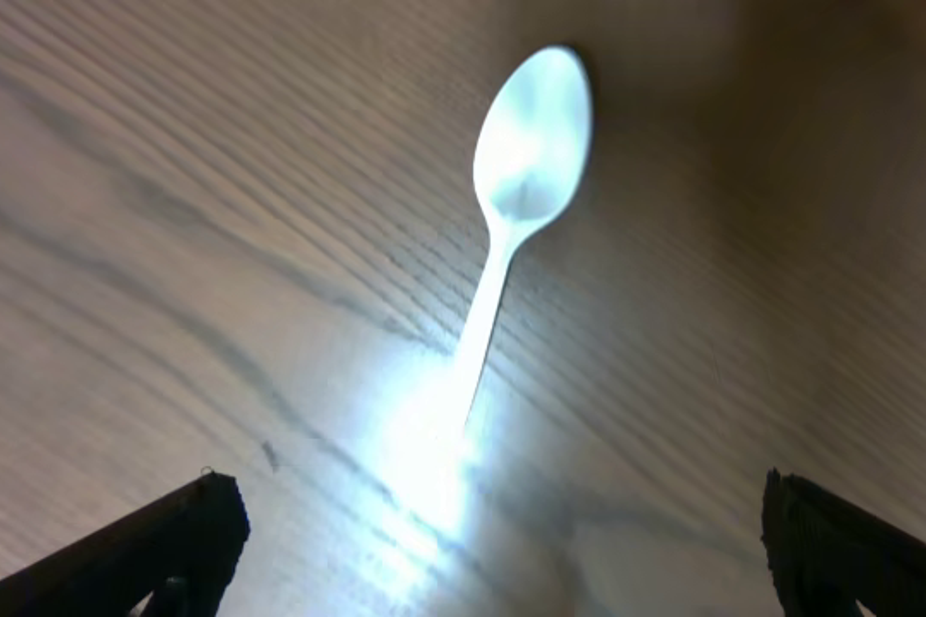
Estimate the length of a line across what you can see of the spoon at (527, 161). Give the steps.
True span: about 12.1 cm
Opposite edges: (454, 364), (568, 50)
Span in the image = sqrt((568 - 454)^2 + (364 - 50)^2) = 334 px
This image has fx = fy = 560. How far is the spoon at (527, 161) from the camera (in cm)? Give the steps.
Distance = focal length * true span / span in the image = 560 * 12.1 / 334 = 20.3 cm
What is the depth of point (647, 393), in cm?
21.5
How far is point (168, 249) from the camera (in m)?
0.228
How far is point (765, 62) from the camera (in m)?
0.188
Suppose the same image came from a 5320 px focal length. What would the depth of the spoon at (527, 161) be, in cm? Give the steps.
Distance = focal length * true span / span in the image = 5320 * 12.1 / 334 = 192.7 cm
